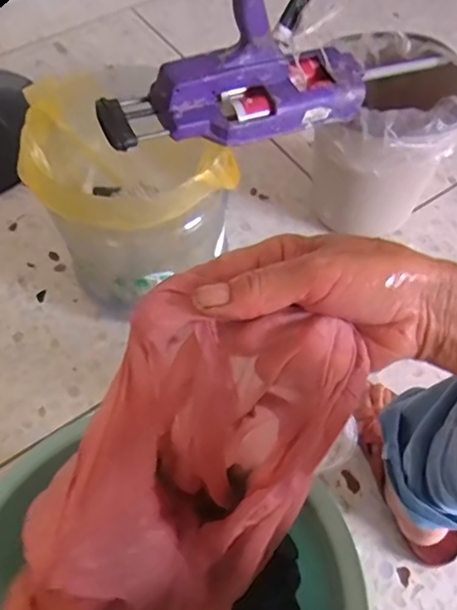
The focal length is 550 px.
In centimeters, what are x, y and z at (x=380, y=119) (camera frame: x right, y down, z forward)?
(20.9, -25.5, 76.6)

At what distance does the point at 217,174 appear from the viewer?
0.688 meters

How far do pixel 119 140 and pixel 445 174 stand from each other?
28.38 inches

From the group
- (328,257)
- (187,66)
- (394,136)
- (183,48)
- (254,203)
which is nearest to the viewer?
(328,257)

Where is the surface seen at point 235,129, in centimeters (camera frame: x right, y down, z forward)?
(0.8, -20.9, 67.2)

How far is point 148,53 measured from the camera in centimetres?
133.2

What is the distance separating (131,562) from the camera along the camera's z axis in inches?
16.10

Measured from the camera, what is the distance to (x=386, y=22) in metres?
1.436

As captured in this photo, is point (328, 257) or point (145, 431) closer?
point (328, 257)

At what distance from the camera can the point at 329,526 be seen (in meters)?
0.433

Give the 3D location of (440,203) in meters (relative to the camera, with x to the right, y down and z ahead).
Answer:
(0.407, -0.193, 1.055)

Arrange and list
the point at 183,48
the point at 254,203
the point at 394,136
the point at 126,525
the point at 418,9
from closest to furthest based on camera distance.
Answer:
the point at 126,525 < the point at 394,136 < the point at 254,203 < the point at 183,48 < the point at 418,9

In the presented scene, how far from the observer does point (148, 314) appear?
0.871 feet

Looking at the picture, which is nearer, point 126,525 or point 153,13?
point 126,525

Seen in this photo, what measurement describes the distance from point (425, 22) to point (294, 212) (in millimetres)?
794

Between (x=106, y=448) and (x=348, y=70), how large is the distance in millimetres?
617

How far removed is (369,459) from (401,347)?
0.523 meters

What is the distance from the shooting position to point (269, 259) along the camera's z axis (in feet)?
0.937

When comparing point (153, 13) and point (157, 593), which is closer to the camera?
point (157, 593)

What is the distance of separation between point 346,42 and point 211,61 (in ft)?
1.097

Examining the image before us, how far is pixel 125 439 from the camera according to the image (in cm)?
32.1

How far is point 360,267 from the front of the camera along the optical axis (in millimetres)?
257

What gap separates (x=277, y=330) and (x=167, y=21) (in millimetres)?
1343
